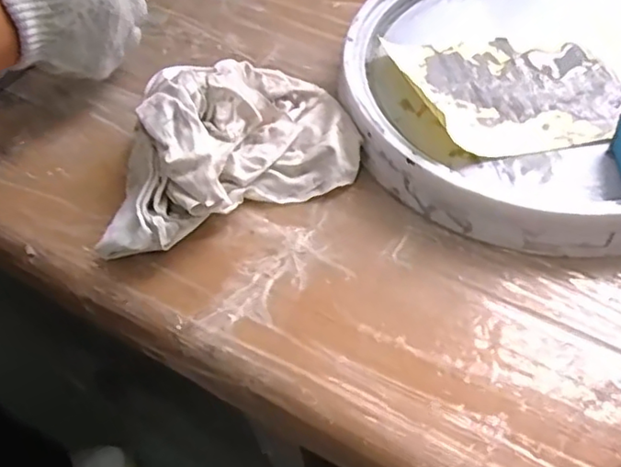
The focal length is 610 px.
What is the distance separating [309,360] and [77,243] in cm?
18.0

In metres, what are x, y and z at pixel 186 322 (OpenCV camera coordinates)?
(-0.074, 0.053, 0.362)

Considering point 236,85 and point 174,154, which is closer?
point 174,154

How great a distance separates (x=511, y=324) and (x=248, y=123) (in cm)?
21.8

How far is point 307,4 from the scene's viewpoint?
0.561m

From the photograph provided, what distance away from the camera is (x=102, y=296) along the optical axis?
0.382 meters

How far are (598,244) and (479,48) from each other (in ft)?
0.613

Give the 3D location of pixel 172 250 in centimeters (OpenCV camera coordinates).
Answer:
(-8.9, 1.1, 39.2)

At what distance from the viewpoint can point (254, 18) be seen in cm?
55.0

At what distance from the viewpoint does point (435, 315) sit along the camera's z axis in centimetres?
35.7

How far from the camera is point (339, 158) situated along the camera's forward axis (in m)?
0.412

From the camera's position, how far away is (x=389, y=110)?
1.429 ft

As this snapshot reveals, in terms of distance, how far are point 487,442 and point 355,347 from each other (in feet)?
0.277

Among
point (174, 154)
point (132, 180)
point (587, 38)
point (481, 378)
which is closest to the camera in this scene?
point (481, 378)

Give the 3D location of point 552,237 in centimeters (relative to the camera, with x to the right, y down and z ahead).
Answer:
(14.7, 0.3, 36.7)

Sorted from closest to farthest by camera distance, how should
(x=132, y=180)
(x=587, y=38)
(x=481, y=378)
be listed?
1. (x=481, y=378)
2. (x=132, y=180)
3. (x=587, y=38)

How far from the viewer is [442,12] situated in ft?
1.649

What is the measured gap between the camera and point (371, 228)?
0.396 m

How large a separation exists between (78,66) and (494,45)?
0.316m

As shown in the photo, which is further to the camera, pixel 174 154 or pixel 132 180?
pixel 132 180

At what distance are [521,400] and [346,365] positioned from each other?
0.095m

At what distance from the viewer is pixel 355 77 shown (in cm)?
43.3
